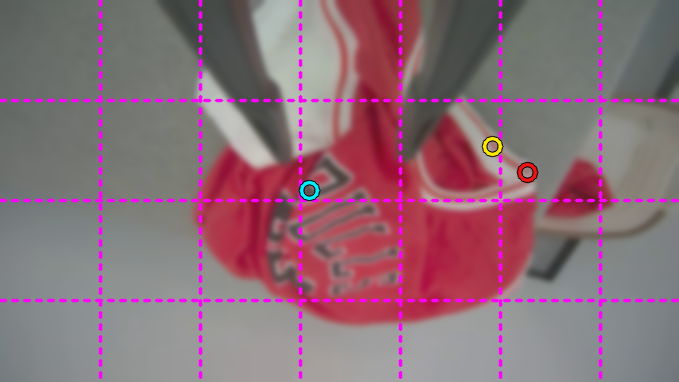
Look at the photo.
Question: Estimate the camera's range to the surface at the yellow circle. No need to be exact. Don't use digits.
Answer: Nineteen centimetres

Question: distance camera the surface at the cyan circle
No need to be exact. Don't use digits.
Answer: Seventeen centimetres

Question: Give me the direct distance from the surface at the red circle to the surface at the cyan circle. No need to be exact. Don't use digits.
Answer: Seventeen centimetres

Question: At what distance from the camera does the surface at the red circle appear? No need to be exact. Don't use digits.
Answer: Twenty centimetres

